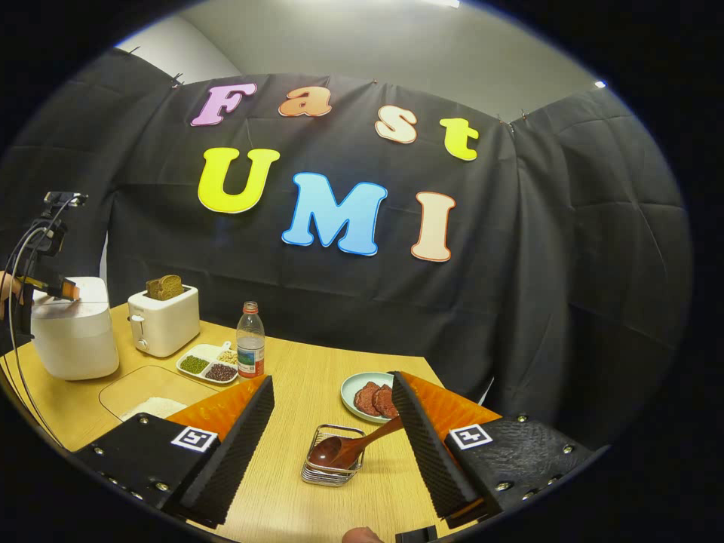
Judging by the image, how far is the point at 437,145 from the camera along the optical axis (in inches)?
34.37

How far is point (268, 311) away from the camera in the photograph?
0.837 meters

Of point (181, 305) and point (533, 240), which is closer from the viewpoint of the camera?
point (181, 305)

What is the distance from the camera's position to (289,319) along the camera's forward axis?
2.794 ft

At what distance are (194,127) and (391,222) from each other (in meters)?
0.975

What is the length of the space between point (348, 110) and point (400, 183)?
17.03 inches

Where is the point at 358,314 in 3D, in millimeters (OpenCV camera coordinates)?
(-10, 182, 882)

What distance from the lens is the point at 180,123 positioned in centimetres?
64.4

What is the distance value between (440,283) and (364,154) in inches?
24.97

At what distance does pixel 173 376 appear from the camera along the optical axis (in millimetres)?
361

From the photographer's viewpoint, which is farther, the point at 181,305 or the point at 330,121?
the point at 330,121

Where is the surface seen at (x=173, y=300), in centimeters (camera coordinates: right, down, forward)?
(-45.1, 7.8, 44.8)

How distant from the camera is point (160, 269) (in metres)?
0.729

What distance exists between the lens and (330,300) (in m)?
0.866

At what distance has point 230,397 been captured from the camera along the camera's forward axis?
97 millimetres

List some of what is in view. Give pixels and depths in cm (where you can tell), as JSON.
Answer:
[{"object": "plate", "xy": [351, 389], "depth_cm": 50.5}, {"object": "holder", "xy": [331, 474]}, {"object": "boxy white toaster", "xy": [163, 321], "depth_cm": 40.3}, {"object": "clear bottle", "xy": [250, 339]}, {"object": "worktop", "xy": [300, 385], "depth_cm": 49.7}, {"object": "spoon", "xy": [349, 446], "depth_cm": 24.0}]

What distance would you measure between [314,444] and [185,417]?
34.4 centimetres
